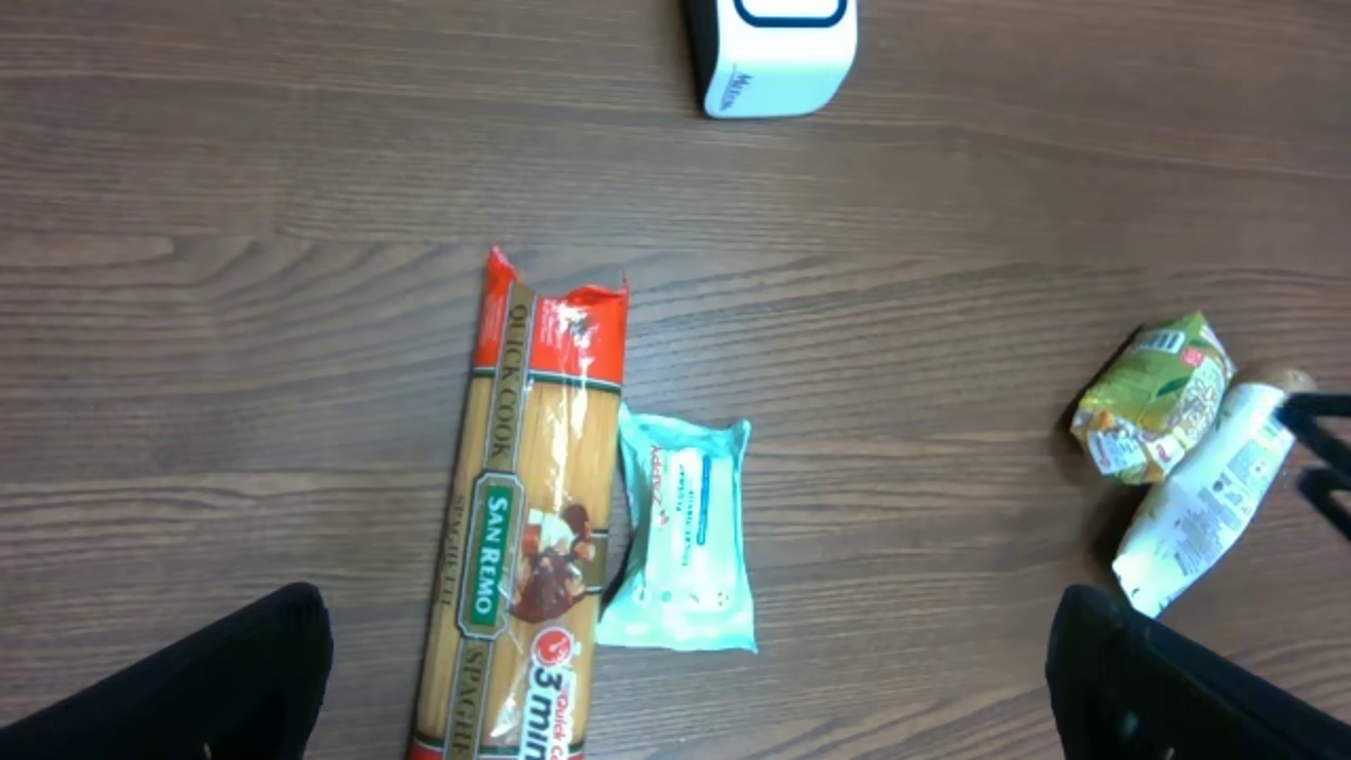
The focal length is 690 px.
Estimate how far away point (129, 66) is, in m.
0.360
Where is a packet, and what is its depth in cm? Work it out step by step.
Pixel: (682, 609)
Opposite edges: (675, 649), (690, 426)
Span in the image = √((690 - 675)² + (649 - 426)²) = 224 px
Actual span ≈ 12.3 cm
Distance from the camera = focal length · actual span / span in the image = 690 · 12.3 / 224 = 37.9 cm
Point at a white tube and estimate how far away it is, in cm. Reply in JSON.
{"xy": [1197, 507], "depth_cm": 44.9}
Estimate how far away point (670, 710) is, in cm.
38.0
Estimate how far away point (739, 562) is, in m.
0.371
